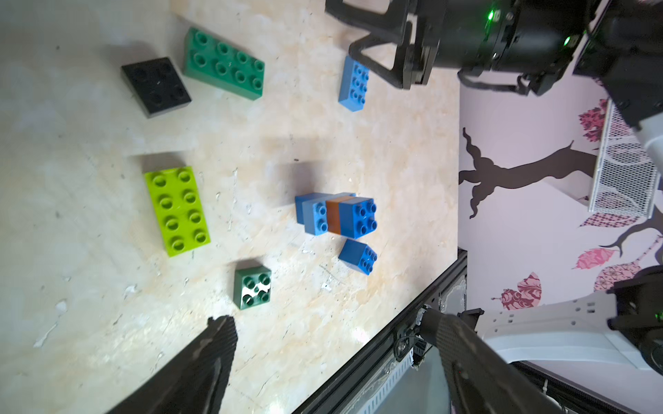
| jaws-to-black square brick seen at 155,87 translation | 13.0 cm to the left / 8.0 cm up / 12.2 cm forward |
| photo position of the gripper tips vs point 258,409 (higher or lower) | higher |
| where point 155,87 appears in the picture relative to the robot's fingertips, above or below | above |
